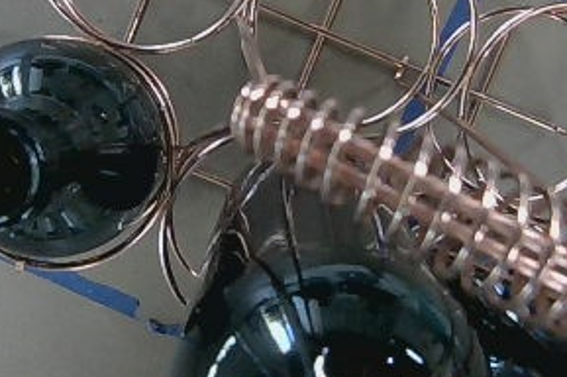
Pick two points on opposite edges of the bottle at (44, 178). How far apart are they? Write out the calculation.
Actual span: about 7.5 cm
Edge pixels: (14, 259), (94, 44)
Span in the image = sqrt((94 - 14)^2 + (259 - 44)^2) = 229 px
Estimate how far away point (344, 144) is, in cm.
14.2
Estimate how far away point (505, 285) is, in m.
0.145
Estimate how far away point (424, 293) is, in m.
0.197
